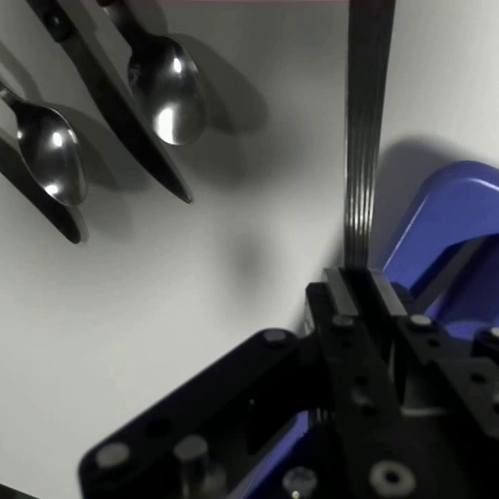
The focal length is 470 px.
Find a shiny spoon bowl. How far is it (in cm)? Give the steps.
Position in the image: (163, 71)
Endpoints: (128, 77), (189, 54)
Span in pixels = √((189 - 128)² + (77 - 54)²) = 65 px
Actual span ≈ 3.6 cm
Distance = focal length · actual span / span in pixels = 470 · 3.6 / 65 = 26.0 cm
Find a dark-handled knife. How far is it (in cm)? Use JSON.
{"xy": [114, 108], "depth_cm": 26.8}
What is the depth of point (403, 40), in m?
0.234
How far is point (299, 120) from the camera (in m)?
0.258
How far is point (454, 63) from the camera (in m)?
0.235
